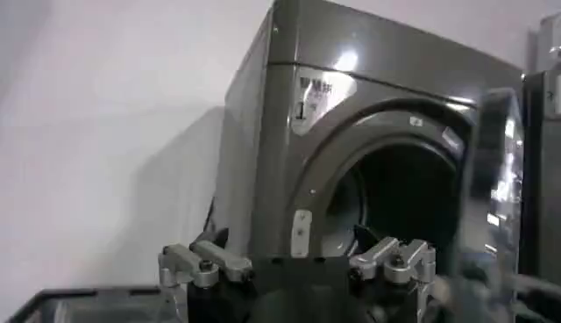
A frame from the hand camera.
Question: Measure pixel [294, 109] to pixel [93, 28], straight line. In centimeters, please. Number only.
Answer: 106.6

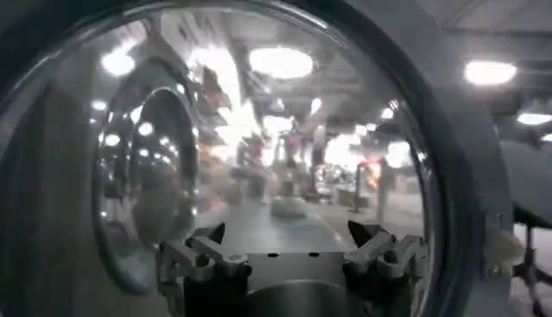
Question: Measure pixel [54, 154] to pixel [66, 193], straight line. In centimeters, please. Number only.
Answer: 6.0

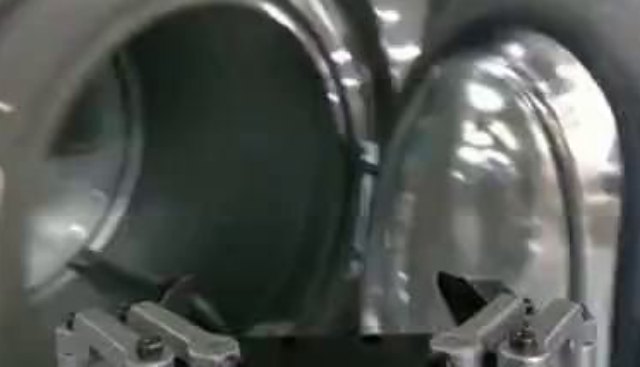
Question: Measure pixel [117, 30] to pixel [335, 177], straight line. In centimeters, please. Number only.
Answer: 39.3

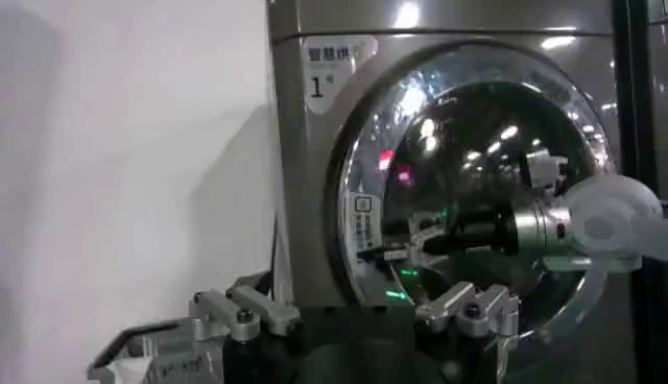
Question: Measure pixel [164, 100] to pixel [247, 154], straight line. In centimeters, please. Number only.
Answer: 35.4

